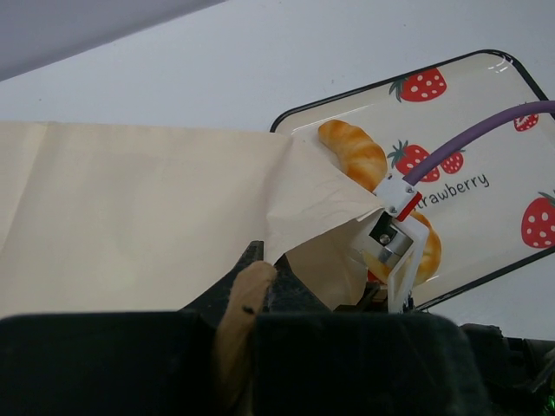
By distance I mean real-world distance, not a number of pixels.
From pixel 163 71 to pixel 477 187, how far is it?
0.42 metres

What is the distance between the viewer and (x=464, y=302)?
1.161 ft

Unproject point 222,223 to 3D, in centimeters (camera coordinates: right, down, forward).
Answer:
(-6.0, 1.1, 35.6)

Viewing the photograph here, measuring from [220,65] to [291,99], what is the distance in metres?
0.11

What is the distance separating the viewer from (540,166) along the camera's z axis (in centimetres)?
40.5

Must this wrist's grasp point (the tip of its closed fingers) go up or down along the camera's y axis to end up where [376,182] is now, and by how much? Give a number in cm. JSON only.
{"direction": "up", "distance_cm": 4.8}

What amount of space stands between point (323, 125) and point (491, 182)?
21.1cm

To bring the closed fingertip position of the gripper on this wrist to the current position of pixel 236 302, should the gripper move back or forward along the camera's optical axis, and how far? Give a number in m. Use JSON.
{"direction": "back", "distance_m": 0.065}

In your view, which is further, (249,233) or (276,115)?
(276,115)

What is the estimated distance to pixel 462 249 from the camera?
1.216ft

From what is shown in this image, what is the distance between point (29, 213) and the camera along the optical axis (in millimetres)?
349

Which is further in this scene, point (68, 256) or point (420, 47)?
point (420, 47)

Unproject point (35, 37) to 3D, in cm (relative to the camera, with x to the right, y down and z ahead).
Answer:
(-30.4, -21.8, 41.7)

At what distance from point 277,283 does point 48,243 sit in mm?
338

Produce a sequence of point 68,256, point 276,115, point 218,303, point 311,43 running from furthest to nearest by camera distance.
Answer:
point 311,43, point 276,115, point 68,256, point 218,303

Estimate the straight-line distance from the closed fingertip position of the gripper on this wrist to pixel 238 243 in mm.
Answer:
204

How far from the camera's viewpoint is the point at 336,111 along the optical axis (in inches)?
16.56

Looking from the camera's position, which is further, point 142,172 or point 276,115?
point 276,115

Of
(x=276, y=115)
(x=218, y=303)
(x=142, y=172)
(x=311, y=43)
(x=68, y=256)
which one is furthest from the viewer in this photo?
(x=311, y=43)

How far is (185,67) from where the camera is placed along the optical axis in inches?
17.50

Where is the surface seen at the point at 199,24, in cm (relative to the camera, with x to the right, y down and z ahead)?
(-11.3, -26.2, 46.9)

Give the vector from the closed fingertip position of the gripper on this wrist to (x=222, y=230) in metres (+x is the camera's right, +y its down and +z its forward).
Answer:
(-0.054, 0.003, 0.204)

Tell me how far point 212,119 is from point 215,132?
0.03 meters

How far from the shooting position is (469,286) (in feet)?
1.16

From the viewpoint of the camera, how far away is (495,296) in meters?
0.36

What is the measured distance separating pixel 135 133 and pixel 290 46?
237mm

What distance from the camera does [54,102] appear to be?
0.42 m
